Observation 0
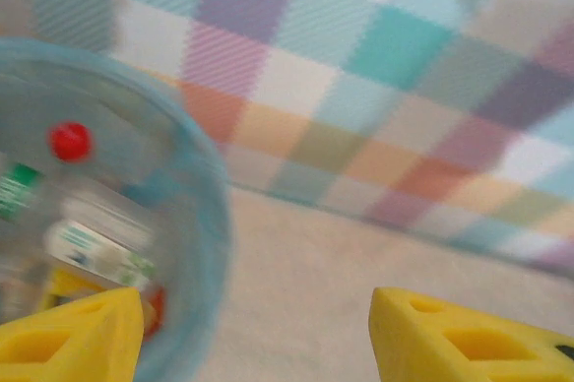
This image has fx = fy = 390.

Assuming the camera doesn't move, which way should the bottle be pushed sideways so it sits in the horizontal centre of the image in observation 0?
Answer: right
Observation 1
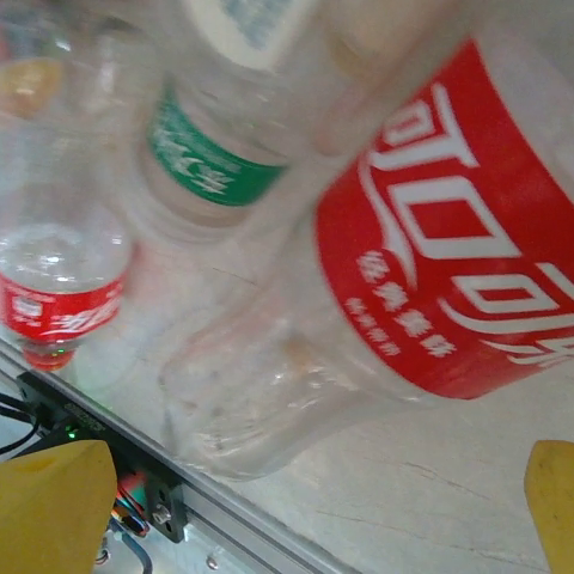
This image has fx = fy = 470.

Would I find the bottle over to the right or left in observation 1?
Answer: right
